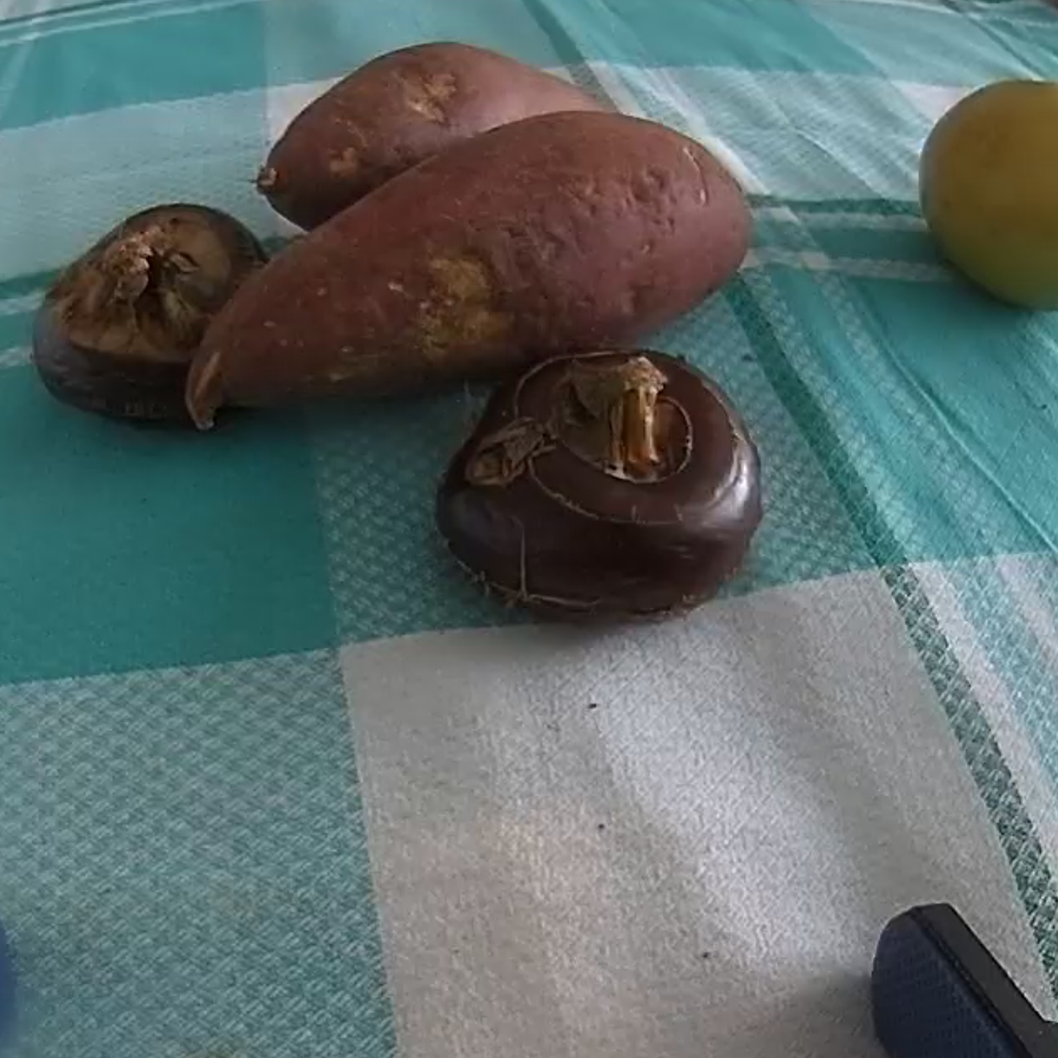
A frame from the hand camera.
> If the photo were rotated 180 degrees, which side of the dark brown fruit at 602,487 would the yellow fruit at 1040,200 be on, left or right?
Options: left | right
left
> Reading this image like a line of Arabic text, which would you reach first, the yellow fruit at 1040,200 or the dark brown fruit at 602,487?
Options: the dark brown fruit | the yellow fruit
the yellow fruit
